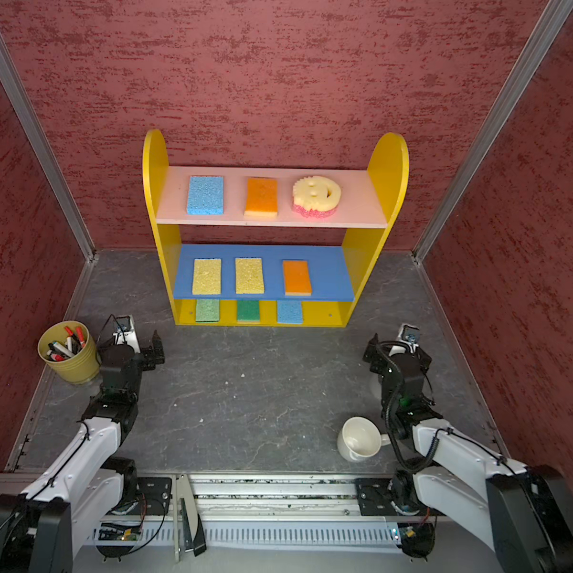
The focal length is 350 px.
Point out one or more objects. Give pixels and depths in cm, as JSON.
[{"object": "tan sponge green scrub back", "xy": [249, 310], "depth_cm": 104.4}, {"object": "tan sponge", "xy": [297, 274], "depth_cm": 97.0}]
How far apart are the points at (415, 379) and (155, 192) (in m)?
0.67
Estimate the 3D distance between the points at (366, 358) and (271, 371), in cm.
25.5
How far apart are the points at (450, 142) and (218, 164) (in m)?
0.66
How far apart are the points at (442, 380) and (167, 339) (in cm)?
76.7
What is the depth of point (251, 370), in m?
0.95
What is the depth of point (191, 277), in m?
0.95
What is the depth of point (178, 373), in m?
0.94
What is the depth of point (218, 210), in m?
0.73
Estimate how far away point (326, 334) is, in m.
1.03
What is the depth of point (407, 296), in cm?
111.2
